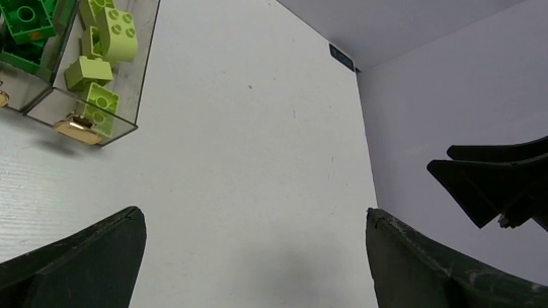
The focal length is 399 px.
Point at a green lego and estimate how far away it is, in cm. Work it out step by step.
Location: (12, 10)
Opposite edges: (7, 25), (47, 12)
Size in the image = √((47 - 7)² + (25 - 12)²) = 42 px
Physical size ≈ 3.3 cm
Depth = focal length · physical size / size in the image = 399 · 3.3 / 42 = 31.3 cm
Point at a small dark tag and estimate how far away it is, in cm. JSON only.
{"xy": [343, 58], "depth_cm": 92.5}
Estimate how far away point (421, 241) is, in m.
0.106
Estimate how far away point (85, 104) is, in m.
0.331
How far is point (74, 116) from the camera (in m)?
0.345
